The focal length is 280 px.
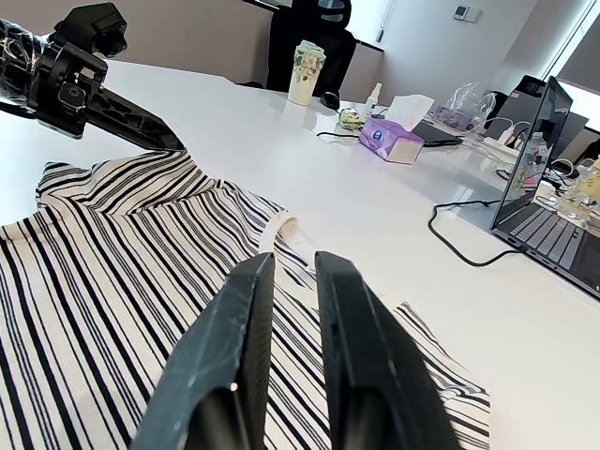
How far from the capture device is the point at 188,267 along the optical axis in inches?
9.65

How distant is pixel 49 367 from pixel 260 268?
0.17 metres

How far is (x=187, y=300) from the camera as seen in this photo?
0.724ft

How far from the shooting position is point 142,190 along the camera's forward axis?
27.7 cm

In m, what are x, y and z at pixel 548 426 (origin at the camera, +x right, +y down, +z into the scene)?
(0.210, 0.154, 0.234)

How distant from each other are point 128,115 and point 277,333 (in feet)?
0.71

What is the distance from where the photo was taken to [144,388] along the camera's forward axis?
16.8 cm

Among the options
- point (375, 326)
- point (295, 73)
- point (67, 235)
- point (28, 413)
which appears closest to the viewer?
point (375, 326)

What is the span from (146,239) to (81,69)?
136 mm

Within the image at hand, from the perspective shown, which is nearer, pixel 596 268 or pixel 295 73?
pixel 596 268

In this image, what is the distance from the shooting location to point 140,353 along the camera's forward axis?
18.2cm

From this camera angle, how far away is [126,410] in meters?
0.16

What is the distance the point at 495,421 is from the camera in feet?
0.74

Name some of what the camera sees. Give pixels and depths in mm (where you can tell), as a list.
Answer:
- laptop (554, 226): 614 mm
- tissue box (398, 141): 657 mm
- black cable (453, 248)
- cup (306, 70): 814 mm

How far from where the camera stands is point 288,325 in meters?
0.23

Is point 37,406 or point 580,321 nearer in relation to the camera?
point 37,406

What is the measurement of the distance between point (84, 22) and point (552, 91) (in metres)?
0.61

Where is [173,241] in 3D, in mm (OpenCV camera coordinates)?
(-115, 0, 263)
